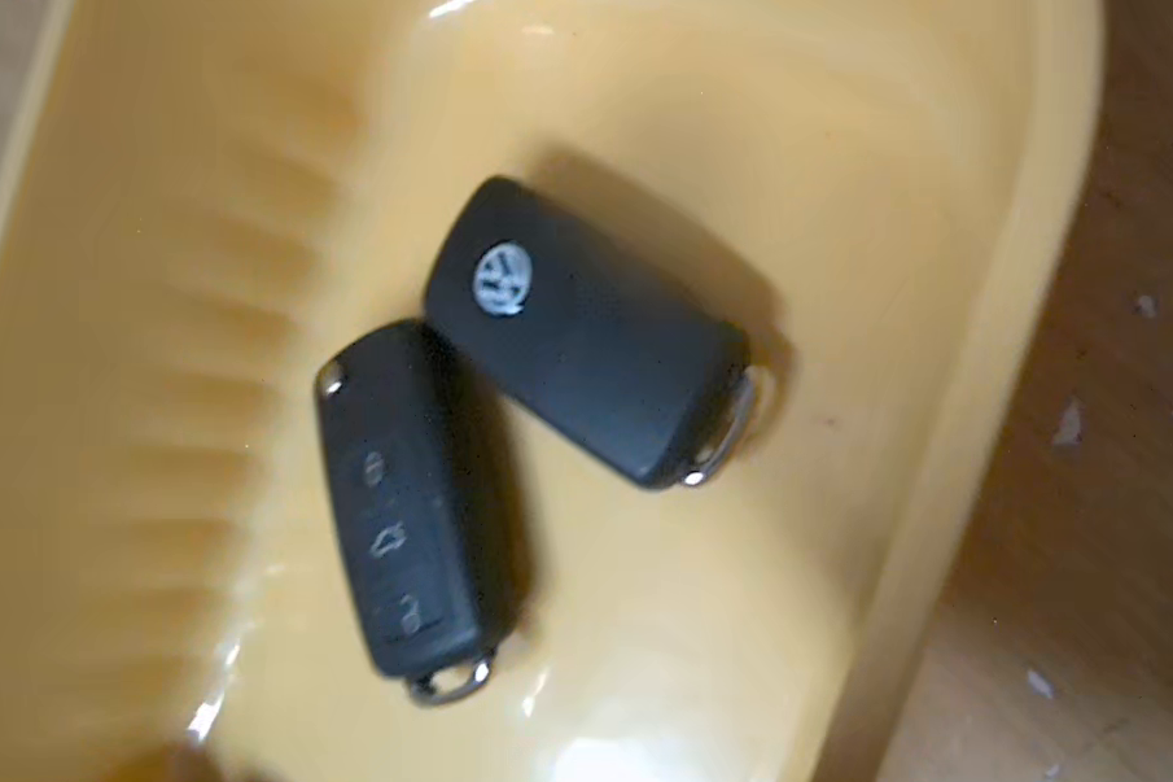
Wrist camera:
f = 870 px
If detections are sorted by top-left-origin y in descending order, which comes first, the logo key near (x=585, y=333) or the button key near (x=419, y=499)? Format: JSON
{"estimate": "the button key"}
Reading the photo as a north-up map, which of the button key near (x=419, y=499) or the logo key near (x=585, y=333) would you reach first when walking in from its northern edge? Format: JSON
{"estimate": "the logo key"}
